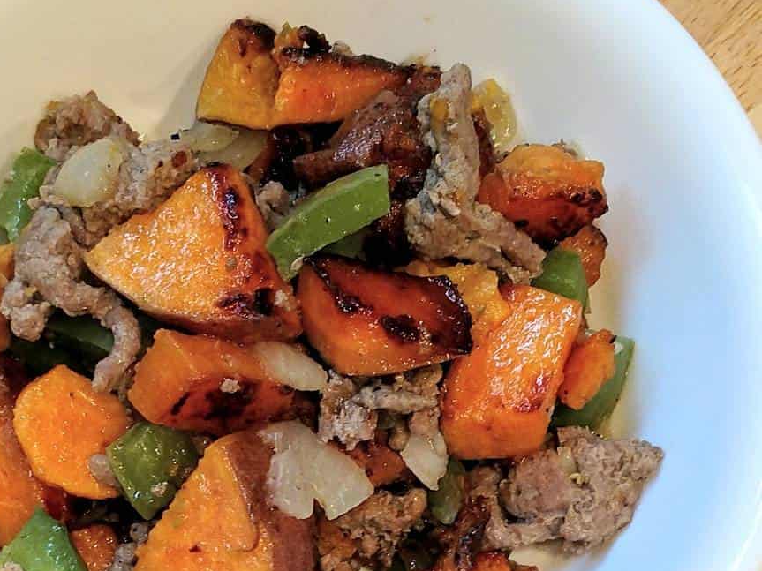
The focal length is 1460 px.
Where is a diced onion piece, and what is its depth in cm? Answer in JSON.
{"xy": [312, 473], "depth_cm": 26.7}
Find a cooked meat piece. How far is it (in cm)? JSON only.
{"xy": [458, 192], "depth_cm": 26.1}
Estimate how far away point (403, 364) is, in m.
0.27
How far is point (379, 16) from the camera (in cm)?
29.4
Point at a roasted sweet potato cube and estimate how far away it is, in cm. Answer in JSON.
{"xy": [201, 261], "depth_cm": 26.3}
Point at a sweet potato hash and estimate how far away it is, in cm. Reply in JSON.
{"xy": [275, 379], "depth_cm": 26.6}
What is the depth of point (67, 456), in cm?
27.2
